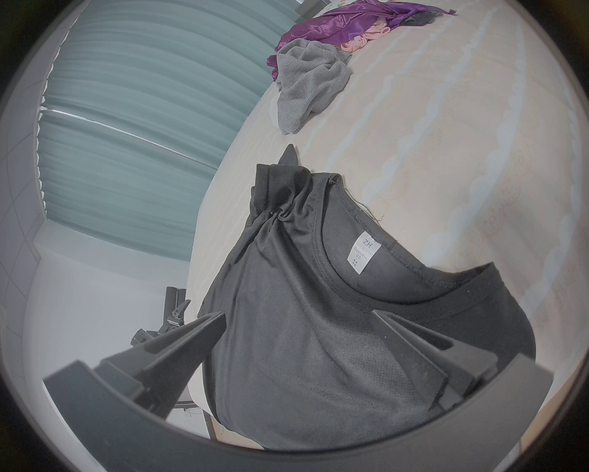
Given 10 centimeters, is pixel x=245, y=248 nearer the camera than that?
nope
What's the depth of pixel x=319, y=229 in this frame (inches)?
6.7 inches, roughly.
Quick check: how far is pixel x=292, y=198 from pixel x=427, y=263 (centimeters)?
approx 15.4 centimeters
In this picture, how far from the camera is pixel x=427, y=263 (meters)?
Estimated at 0.090 meters.
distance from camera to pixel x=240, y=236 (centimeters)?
30.6 centimeters from the camera.
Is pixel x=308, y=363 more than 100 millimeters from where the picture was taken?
yep
